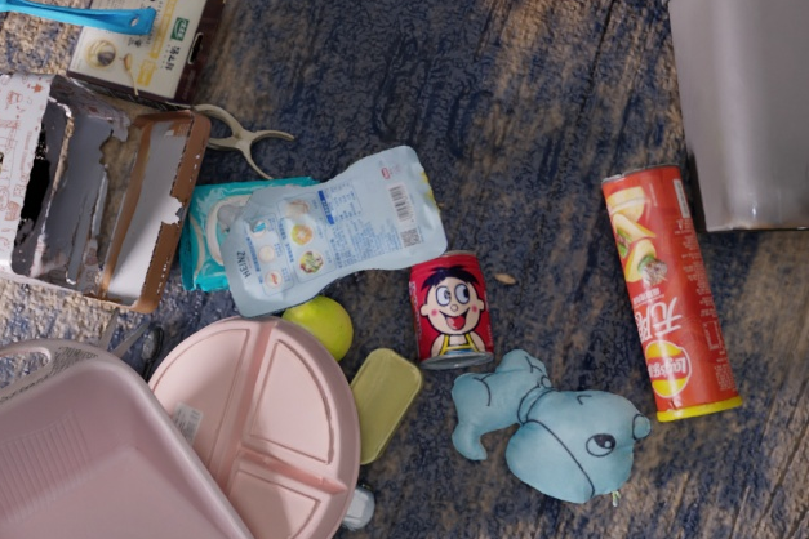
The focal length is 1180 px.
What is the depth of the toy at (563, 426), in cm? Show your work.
Endpoints: (452, 386), (632, 469)
True span ≈ 17.1 cm
Span in the image = sqrt((632 - 452)^2 + (469 - 386)^2) = 198 px
Distance from the camera = focal length * true span / span in the image = 1180 * 17.1 / 198 = 101.9 cm
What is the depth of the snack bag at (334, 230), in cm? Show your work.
Endpoints: (223, 265), (432, 193)
True span ≈ 19.0 cm
Span in the image = sqrt((432 - 223)^2 + (265 - 193)^2) = 221 px
Distance from the camera = focal length * true span / span in the image = 1180 * 19.0 / 221 = 101.4 cm
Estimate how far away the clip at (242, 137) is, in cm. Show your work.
Endpoints: (191, 108), (274, 177)
True span ≈ 9.9 cm
Span in the image = sqrt((274 - 191)^2 + (177 - 108)^2) = 108 px
Distance from the camera = focal length * true span / span in the image = 1180 * 9.9 / 108 = 108.2 cm
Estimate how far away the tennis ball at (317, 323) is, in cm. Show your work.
Endpoints: (285, 310), (344, 357)
True span ≈ 6.6 cm
Span in the image = sqrt((344 - 285)^2 + (357 - 310)^2) = 75 px
Distance from the camera = focal length * true span / span in the image = 1180 * 6.6 / 75 = 103.8 cm
